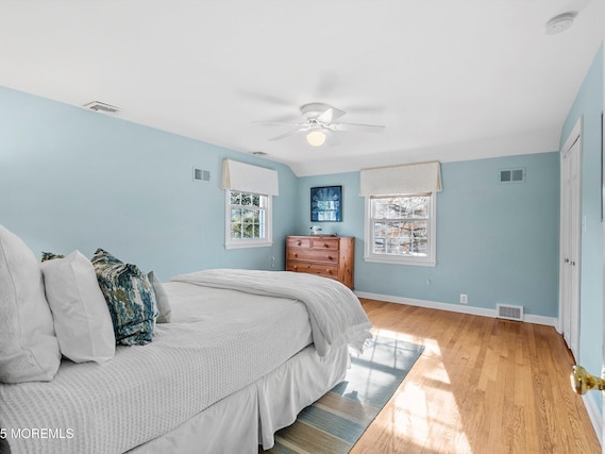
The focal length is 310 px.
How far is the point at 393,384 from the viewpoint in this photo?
2.46m

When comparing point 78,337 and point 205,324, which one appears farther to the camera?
point 205,324

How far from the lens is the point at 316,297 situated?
218 cm

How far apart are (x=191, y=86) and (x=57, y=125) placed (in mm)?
1422

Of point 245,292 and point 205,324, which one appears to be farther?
point 245,292

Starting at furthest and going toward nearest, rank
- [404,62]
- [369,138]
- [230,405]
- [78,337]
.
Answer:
[369,138] → [404,62] → [230,405] → [78,337]

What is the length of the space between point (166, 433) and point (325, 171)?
489 cm

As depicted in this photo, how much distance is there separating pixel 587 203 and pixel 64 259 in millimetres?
3194

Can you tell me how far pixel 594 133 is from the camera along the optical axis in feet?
6.68

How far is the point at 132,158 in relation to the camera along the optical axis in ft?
11.7

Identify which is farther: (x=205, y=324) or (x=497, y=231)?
(x=497, y=231)

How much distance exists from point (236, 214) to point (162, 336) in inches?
138

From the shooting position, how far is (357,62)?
86.5 inches

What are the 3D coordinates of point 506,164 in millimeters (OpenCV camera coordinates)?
(2745, -842, 4174)

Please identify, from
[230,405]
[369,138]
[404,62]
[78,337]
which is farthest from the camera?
[369,138]

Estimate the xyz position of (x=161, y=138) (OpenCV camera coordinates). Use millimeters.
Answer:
(-1704, -1065, 3835)

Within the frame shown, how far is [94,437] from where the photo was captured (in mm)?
1030

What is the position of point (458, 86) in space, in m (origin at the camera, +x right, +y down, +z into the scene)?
(1.28, -1.14, 2.54)

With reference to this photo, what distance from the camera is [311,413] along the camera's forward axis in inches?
81.0

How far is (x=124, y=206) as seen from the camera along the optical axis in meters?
3.50

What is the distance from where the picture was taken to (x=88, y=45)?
2059mm

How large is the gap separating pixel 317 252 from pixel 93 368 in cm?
423

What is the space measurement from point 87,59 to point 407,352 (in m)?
3.58
